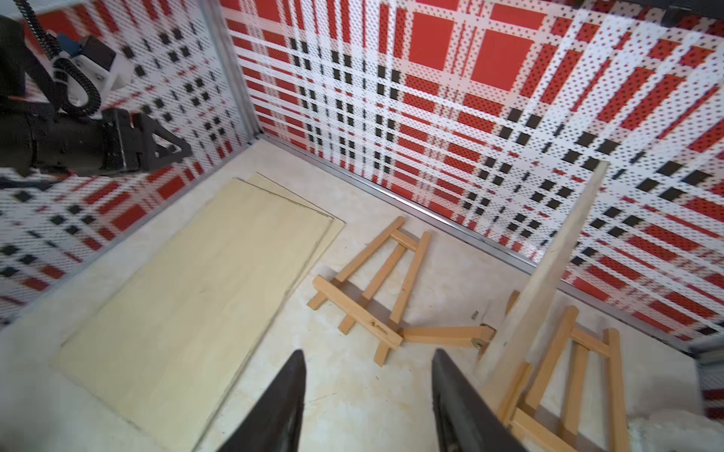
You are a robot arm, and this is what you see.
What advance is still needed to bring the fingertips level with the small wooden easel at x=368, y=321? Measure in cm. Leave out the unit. 26.2
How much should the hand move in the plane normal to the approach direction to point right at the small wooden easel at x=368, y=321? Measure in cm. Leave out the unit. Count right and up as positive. (0.4, -25.4)
